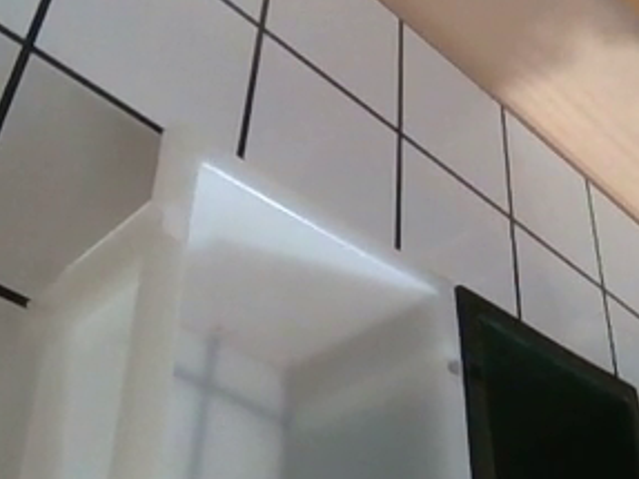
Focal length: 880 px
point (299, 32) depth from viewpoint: 460 mm
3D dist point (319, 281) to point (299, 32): 201 mm
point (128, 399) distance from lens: 200 mm
